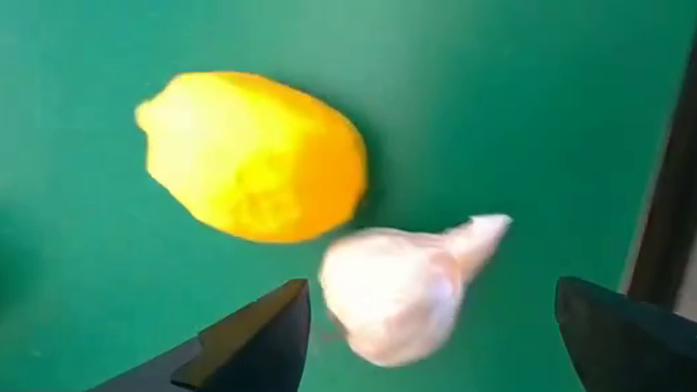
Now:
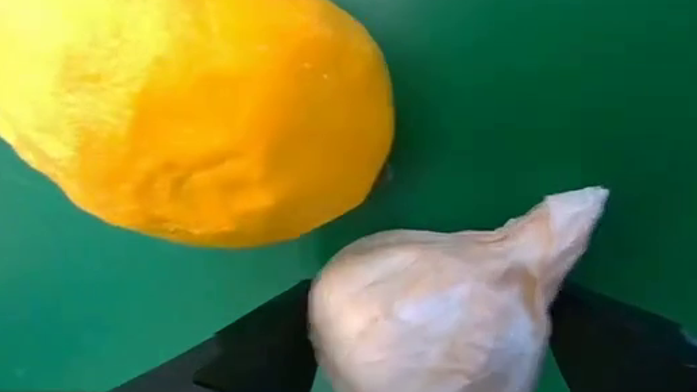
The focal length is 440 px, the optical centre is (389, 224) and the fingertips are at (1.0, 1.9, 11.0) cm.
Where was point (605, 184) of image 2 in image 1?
[507, 212]
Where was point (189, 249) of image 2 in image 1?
[253, 244]
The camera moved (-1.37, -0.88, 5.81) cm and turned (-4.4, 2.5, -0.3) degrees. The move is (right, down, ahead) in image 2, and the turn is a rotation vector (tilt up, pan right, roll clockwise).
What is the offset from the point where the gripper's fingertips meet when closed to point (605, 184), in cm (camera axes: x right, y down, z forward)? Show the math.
Same point in image 1: (507, 212)
Lens distortion: small
Corrected for the turn = (507, 212) rotated by (4.4, -2.5, 0.3) degrees = (487, 179)
Disparity in x = 487 - 605 = -118 px
Pixels from centre = 487 - 389 = 98 px
Depth = (focal length × move right - pixels from centre × move ahead) / disparity = (440 × (-1.37) - 98 × 5.81) / (-118) = (-602.8 - 569.38) / (-118) = -1172.18 / (-118) = 9.9 cm
Right of the camera = (x - centre x) × depth / focal length = (605 - 389) × 9.9 / 440 = 4.9 cm
Down from the camera = (y - centre y) × depth / focal length = (184 - 224) × 9.9 / 440 = -0.9 cm
Offset = (right, down, depth) - fingertips = (4.9, -0.9, 9.9) - (1.0, 1.9, 11.0) = (3.9, -2.8, -1.1) cm
Between the fingers? no
